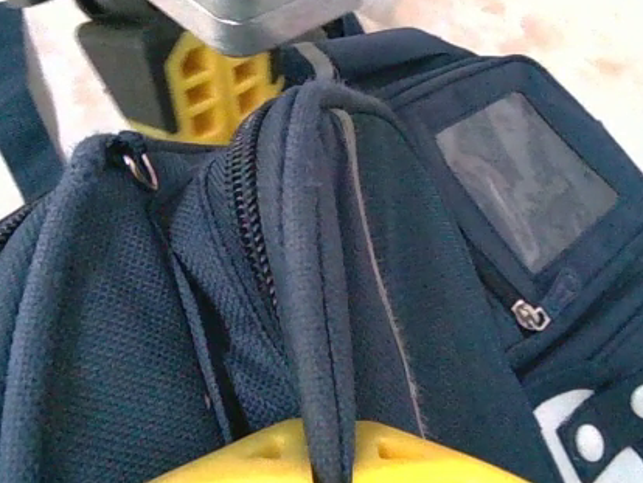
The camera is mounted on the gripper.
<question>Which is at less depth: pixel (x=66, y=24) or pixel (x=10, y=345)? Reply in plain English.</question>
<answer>Looks like pixel (x=10, y=345).</answer>
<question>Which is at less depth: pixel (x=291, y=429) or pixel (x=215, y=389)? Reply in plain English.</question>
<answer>Looks like pixel (x=291, y=429).</answer>
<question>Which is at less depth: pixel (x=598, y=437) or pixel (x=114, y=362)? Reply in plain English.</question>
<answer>Looks like pixel (x=114, y=362).</answer>
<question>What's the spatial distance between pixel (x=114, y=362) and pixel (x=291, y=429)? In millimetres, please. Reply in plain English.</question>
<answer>About 35 mm, straight-line.</answer>
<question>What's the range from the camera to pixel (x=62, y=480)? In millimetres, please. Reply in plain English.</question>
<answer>Maybe 92 mm.</answer>
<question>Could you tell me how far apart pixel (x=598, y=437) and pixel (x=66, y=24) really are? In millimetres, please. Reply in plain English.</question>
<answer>I get 329 mm.</answer>
